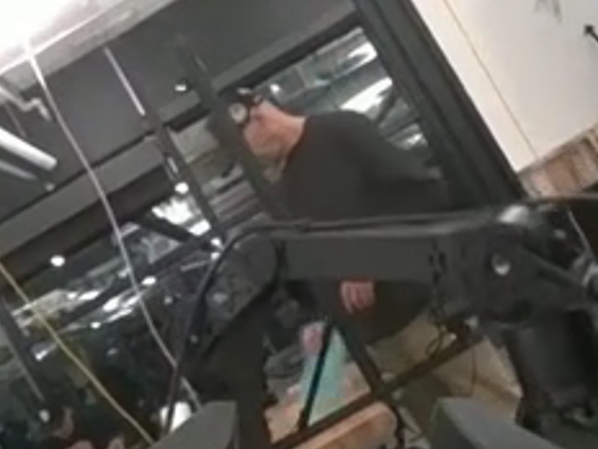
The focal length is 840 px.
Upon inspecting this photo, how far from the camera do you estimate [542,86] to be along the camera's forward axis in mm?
5021

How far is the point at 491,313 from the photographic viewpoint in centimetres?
56.5

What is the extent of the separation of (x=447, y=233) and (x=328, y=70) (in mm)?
3988

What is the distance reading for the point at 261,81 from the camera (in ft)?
14.83

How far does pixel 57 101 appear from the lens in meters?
4.57

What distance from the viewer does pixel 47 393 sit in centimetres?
443.9

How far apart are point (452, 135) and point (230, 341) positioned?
10.51 inches

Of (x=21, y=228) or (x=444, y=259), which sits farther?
(x=21, y=228)

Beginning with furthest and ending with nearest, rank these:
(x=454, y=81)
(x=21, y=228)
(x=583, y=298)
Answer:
(x=21, y=228) > (x=454, y=81) > (x=583, y=298)

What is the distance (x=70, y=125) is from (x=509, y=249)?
167.93 inches

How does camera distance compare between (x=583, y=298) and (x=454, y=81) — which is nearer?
(x=583, y=298)

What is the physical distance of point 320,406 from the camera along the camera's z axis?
86.48 inches

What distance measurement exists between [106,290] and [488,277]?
162.10 inches

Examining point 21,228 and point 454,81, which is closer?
point 454,81

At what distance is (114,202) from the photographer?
452.7 cm

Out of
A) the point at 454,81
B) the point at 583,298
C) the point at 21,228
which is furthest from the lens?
the point at 21,228

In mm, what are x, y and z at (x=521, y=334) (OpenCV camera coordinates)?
(150, 74, 564)

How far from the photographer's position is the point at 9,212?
450.4 cm

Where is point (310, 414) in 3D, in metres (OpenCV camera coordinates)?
(0.030, 0.504, 2.191)

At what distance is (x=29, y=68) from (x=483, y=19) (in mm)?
2634

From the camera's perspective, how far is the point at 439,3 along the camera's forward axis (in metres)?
5.16

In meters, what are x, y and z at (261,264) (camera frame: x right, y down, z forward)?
(-0.030, 0.032, 0.652)

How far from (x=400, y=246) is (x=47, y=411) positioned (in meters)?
4.21
